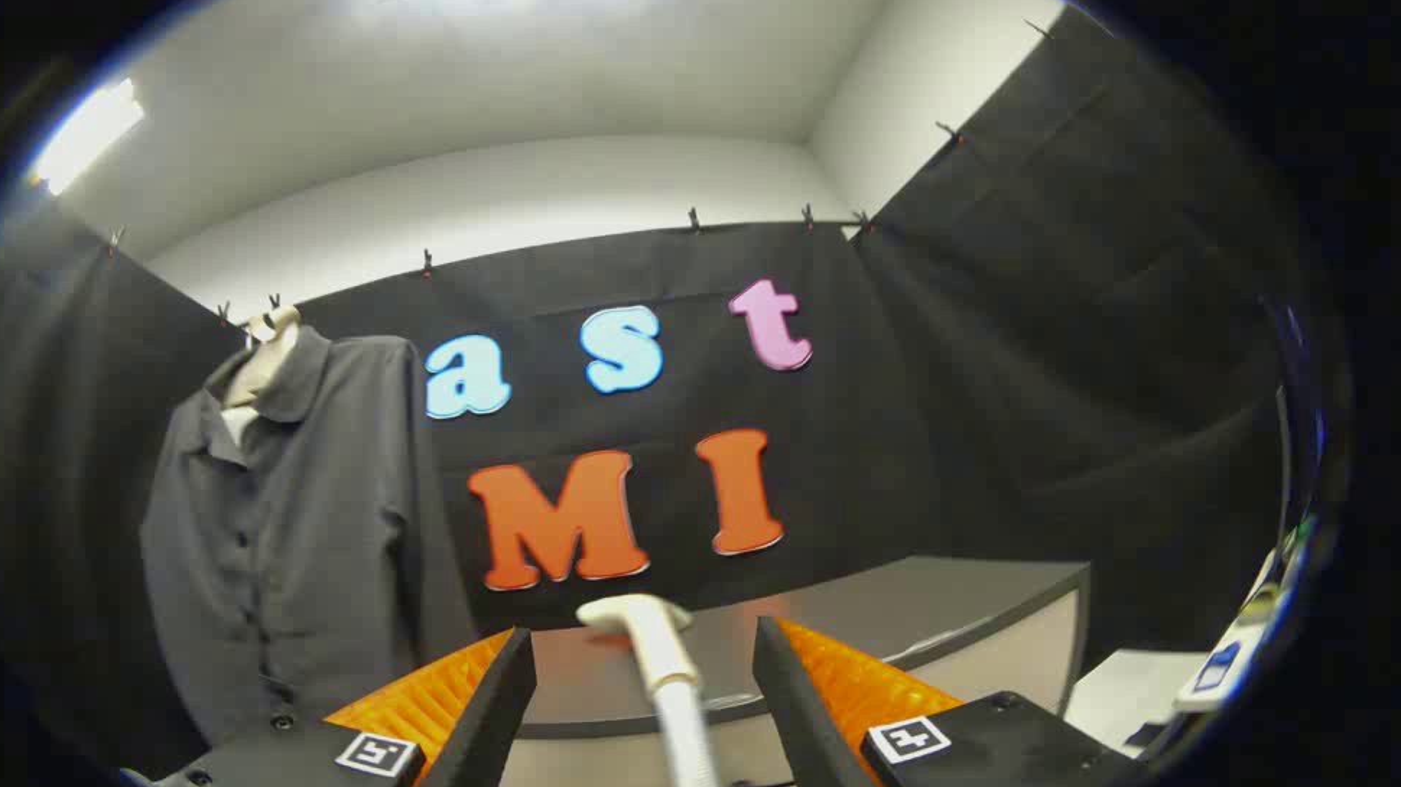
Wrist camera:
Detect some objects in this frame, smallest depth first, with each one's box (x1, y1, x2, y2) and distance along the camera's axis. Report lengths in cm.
1. dark gray shirt: [140, 326, 478, 745]; 35.8 cm
2. clothes hanger: [222, 295, 300, 409]; 47.5 cm
3. orange letter: [468, 451, 650, 591]; 106.8 cm
4. orange letter: [696, 429, 783, 556]; 106.9 cm
5. blue letter: [425, 335, 511, 419]; 116.0 cm
6. blue letter: [579, 306, 663, 394]; 117.9 cm
7. pink letter: [729, 279, 812, 371]; 123.7 cm

